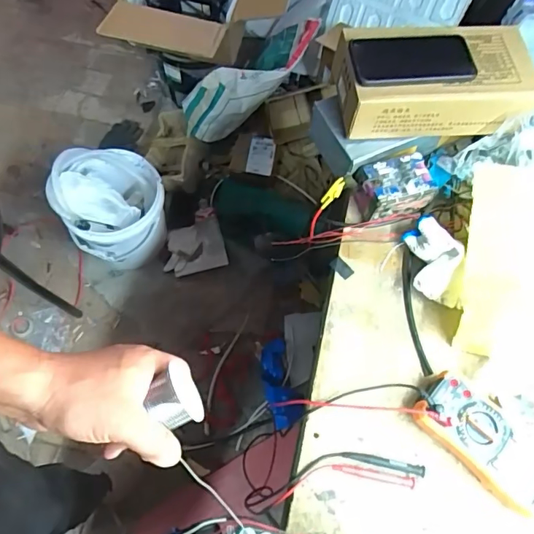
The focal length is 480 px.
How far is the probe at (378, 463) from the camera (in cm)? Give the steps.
Opposite edges: (342, 454), (425, 472)
True span ≈ 10.3 cm
Span in the image = √((425 - 342)² + (472 - 454)²) = 85 px
Depth = focal length · true span / span in the image = 480 · 10.3 / 85 = 58.2 cm
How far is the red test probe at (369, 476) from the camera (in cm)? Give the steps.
Opposite edges: (331, 465), (415, 483)
True span ≈ 10.3 cm
Span in the image = √((415 - 331)² + (483 - 465)²) = 86 px
Depth = focal length · true span / span in the image = 480 · 10.3 / 86 = 57.5 cm
